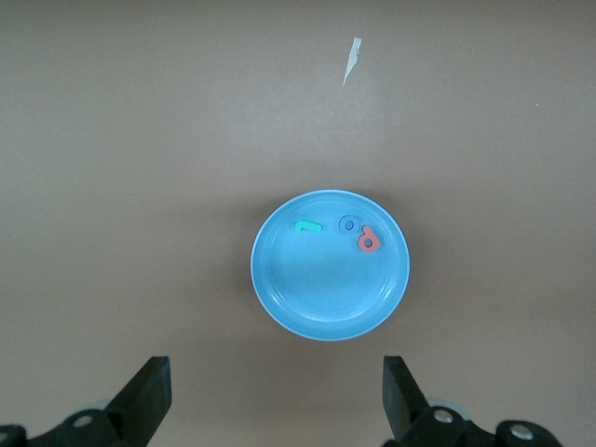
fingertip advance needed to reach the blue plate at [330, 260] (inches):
12
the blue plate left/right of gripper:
right
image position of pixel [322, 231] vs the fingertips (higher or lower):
higher
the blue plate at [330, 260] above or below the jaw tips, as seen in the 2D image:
above
